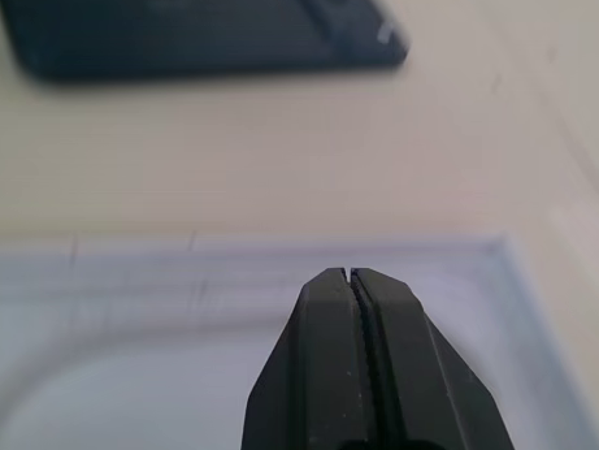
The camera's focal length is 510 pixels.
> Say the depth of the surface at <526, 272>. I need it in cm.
20.8 centimeters
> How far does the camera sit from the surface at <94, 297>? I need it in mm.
149 millimeters
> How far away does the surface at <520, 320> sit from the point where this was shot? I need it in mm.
193 millimeters
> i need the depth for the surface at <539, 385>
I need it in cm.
17.9 centimeters
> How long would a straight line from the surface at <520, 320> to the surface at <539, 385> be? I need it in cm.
2.5 centimeters
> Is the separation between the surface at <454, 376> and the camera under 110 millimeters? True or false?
true
